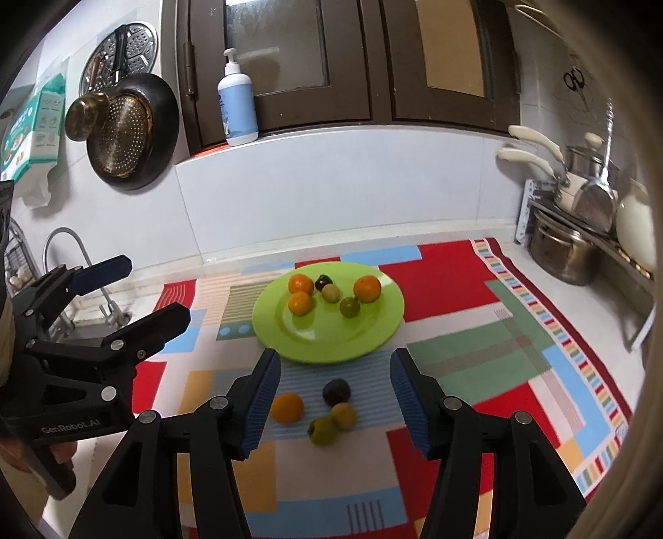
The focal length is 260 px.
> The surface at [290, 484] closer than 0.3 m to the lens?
Yep
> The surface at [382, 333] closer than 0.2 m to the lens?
Nope
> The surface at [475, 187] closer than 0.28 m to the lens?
Nope
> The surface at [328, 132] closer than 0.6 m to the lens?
Yep
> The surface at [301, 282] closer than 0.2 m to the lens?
Nope
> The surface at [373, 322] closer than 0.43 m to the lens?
Yep
